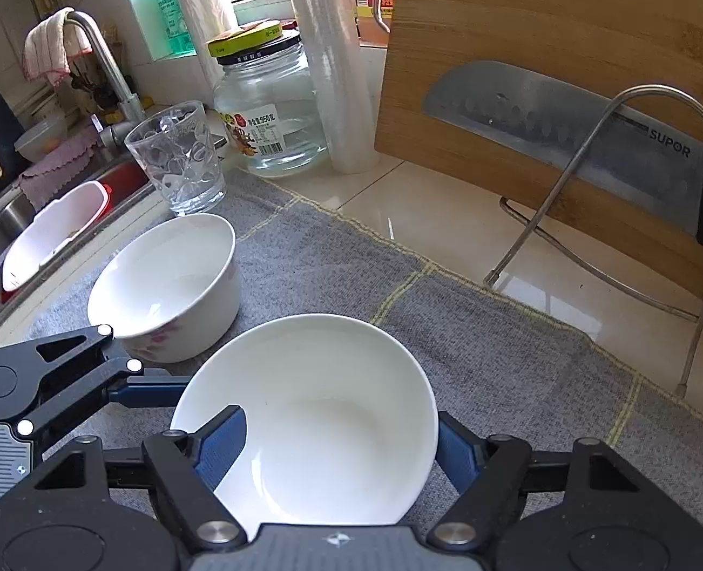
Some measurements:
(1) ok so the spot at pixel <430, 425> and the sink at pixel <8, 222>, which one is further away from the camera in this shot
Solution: The sink at pixel <8, 222> is the farther one.
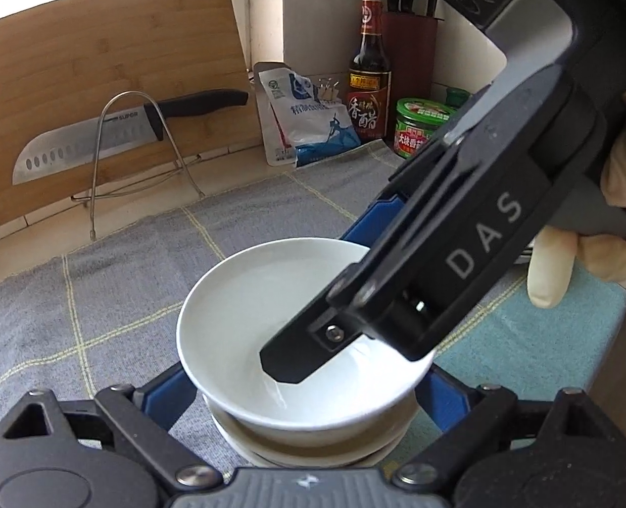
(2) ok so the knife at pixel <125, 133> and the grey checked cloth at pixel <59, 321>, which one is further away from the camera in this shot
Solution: The knife is the farther one.
